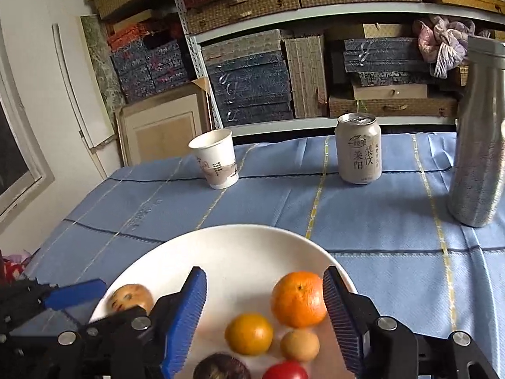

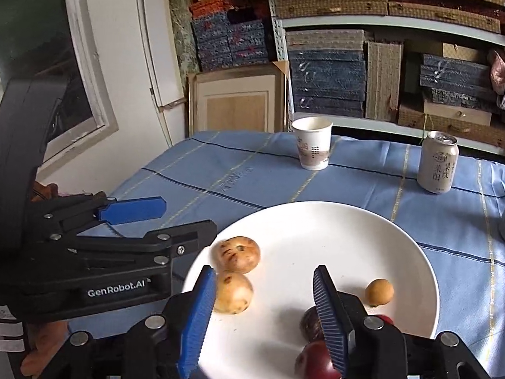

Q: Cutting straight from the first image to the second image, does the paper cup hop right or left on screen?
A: right
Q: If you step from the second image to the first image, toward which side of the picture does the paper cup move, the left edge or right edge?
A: left edge
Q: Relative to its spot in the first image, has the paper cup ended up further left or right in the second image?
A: right
